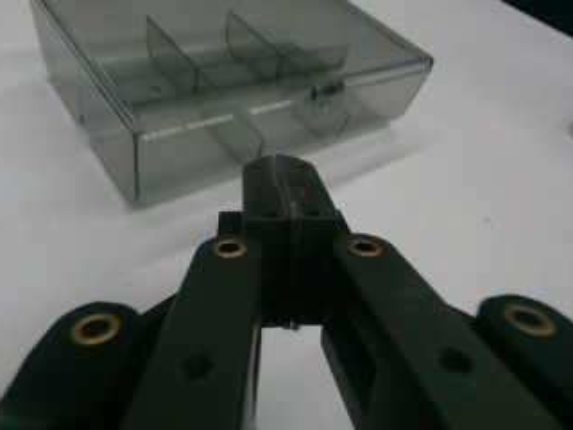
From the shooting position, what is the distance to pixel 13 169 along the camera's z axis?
15.8 cm

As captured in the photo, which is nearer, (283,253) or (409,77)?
(283,253)

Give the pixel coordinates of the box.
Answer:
[233, 81]

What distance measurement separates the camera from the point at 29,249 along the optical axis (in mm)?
137

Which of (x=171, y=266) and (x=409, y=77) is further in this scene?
(x=409, y=77)

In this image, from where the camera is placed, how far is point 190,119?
142mm

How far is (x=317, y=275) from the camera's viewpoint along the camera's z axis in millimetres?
88

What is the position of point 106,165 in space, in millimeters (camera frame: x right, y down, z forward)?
(-82, -23, 170)

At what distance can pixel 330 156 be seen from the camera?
225 millimetres

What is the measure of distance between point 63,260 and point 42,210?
27mm

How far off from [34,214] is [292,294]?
0.120 meters

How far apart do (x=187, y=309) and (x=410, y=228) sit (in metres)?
0.164

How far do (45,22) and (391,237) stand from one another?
0.628 feet

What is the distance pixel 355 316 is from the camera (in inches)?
2.75

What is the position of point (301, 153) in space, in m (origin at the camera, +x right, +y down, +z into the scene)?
(0.008, -0.035, 0.220)

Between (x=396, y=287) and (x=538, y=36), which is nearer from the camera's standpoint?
(x=396, y=287)

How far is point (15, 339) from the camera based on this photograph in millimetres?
116

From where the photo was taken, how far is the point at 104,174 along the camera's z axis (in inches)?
6.72
